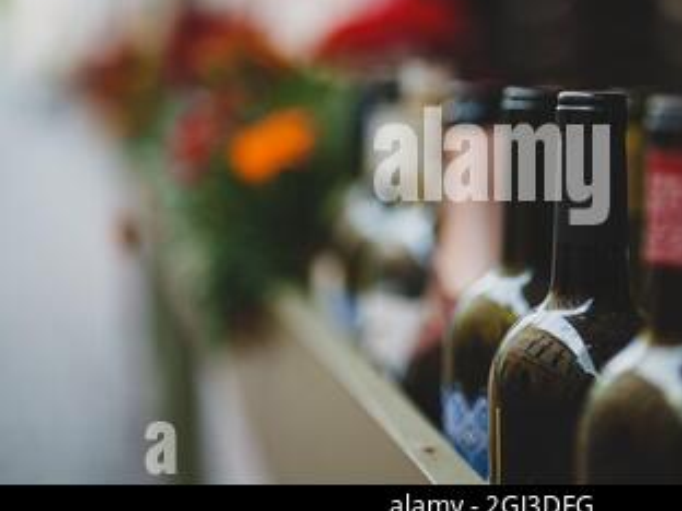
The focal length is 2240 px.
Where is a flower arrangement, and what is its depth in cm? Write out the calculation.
Position in the image: (261, 186)
Endpoints: (221, 333), (291, 70)
Span in the image = sqrt((291 - 221)^2 + (333 - 70)^2) = 272 px
Physical span ≈ 26.8 cm
Distance from the camera = focal length * physical span / span in the image = 2240 * 26.8 / 272 = 220.7 cm
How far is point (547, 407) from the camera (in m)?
1.16
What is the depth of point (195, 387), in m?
2.39
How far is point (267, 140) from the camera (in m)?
2.20
